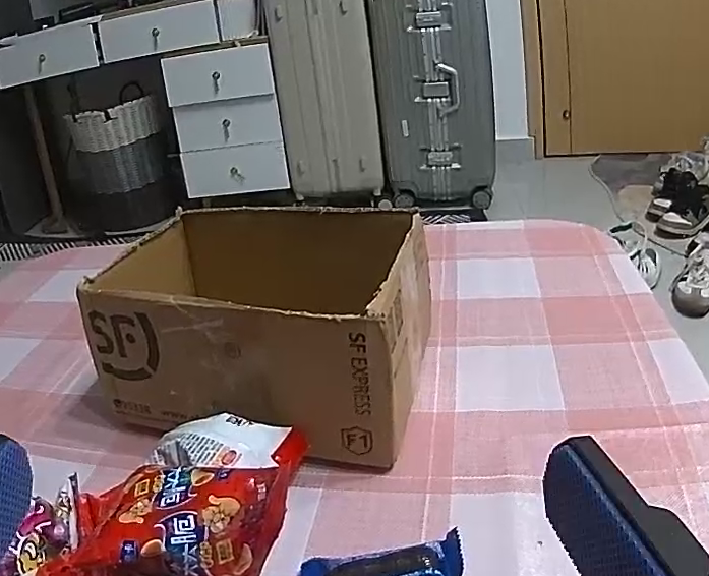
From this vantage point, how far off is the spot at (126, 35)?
Approx. 6.4 feet
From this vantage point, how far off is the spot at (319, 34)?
Approx. 6.3 feet
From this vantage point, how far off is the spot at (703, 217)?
Approx. 5.8 feet
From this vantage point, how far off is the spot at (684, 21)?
Approx. 7.5 feet
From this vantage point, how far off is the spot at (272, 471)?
Approx. 0.9 feet
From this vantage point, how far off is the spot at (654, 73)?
Approx. 7.8 feet
